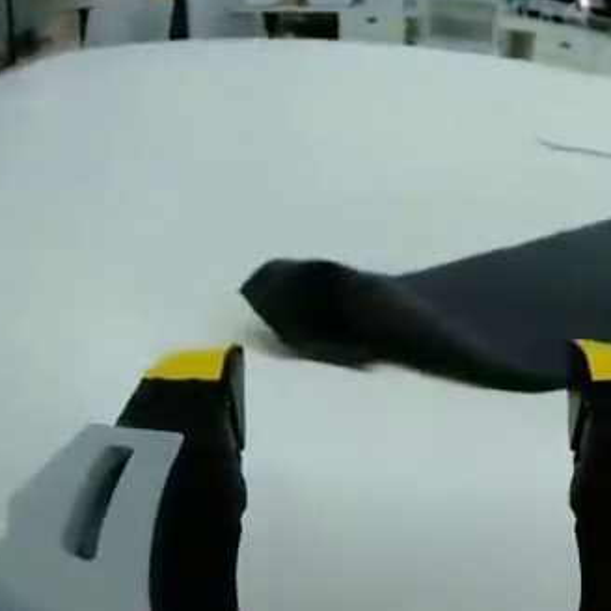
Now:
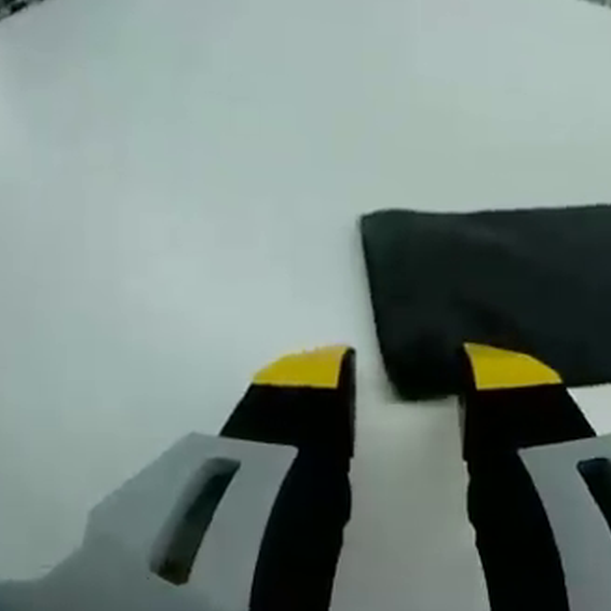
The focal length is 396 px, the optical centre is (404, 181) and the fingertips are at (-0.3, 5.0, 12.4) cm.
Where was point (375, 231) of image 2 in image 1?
[264, 280]
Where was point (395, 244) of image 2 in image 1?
[281, 289]
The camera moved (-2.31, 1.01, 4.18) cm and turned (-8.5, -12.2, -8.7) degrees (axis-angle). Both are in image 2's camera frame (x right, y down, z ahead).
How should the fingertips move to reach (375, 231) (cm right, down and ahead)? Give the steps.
Match in image 1: (264, 280)
Lens distortion: too large to triangulate
Depth by eye ≈ 17.3 cm
Right of the camera = (x − centre x) × depth / focal length = (375 − 404) × 17.3 / 396 = -1.3 cm
Down from the camera = (y − centre y) × depth / focal length = (231 − 181) × 17.3 / 396 = 2.2 cm
Offset = (right, down, depth) − fingertips = (-1.3, 2.2, 17.3) − (-0.3, 5.0, 12.4) = (-1.0, -2.8, 4.9) cm
Would closing now pinch that exact spot? no
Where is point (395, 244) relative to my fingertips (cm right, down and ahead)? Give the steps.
Match in image 1: (281, 289)
Lens distortion: too large to triangulate
Depth by eye ≈ 16.7 cm
Right of the camera = (x − centre x) × depth / focal length = (395 − 404) × 16.7 / 396 = -0.4 cm
Down from the camera = (y − centre y) × depth / focal length = (244 − 181) × 16.7 / 396 = 2.7 cm
Offset = (right, down, depth) − fingertips = (-0.4, 2.7, 16.7) − (-0.3, 5.0, 12.4) = (-0.1, -2.3, 4.3) cm
Would closing now pinch that exact spot? no
